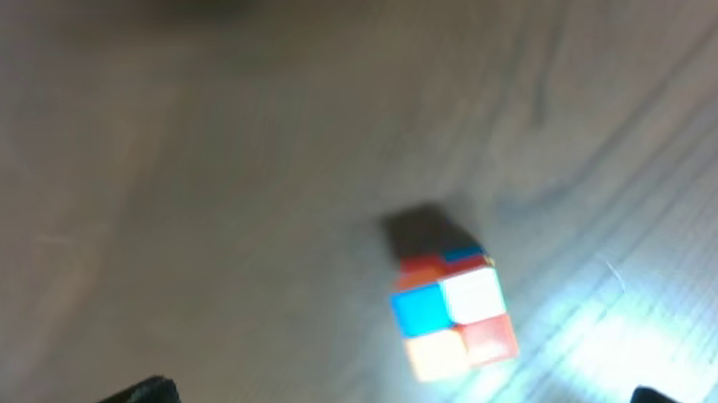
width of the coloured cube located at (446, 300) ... 5.2cm
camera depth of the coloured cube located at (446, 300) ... 22.6cm
